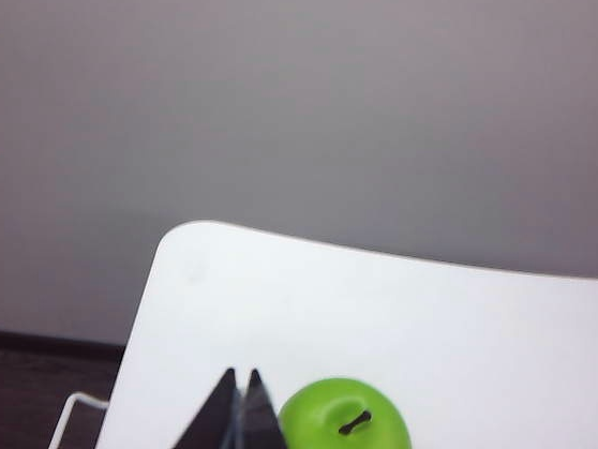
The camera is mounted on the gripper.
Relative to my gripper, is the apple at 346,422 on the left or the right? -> right
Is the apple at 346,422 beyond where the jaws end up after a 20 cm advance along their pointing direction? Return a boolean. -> False
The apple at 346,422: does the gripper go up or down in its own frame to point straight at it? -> Down
